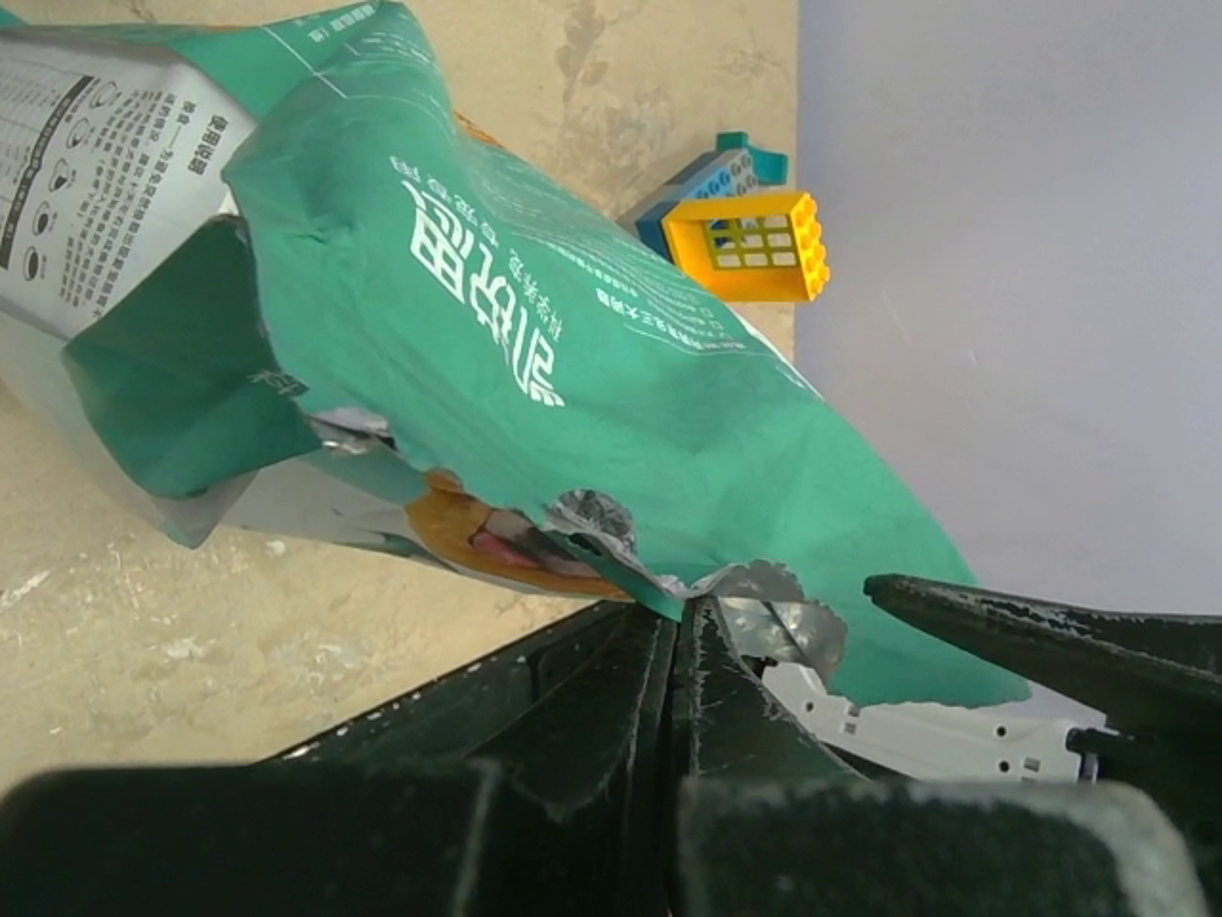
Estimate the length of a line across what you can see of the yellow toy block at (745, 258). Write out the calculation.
Actual size: about 7.1 cm
Opposite edges: (740, 197), (750, 300)
Size in pixels = sqrt((750 - 740)^2 + (300 - 197)^2) = 103 px
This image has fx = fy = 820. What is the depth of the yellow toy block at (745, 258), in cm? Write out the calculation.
Distance from the camera = focal length * actual size / size in pixels = 820 * 7.1 / 103 = 56.5 cm
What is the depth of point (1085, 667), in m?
0.141
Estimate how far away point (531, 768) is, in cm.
7.2
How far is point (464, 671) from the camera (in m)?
0.518
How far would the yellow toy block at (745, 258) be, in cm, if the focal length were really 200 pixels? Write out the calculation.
Distance from the camera = focal length * actual size / size in pixels = 200 * 7.1 / 103 = 13.8 cm
